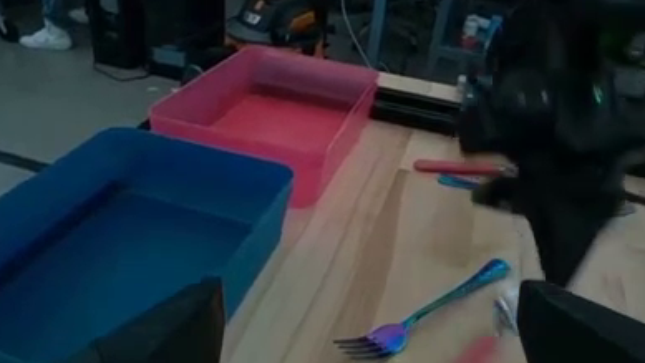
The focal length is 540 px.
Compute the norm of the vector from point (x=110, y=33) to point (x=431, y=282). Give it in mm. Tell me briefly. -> 2884 mm
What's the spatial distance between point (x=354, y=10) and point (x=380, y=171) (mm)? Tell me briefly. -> Best guess: 3008 mm.
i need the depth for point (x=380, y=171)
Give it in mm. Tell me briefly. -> Somewhere near 608 mm.
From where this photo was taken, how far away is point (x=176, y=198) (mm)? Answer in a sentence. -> It's roughly 513 mm from the lens.
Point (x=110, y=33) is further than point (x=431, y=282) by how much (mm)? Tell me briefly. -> By about 2468 mm.
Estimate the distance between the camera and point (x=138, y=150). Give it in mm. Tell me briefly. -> About 503 mm.
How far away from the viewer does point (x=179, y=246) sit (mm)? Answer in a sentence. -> I'd estimate 464 mm.
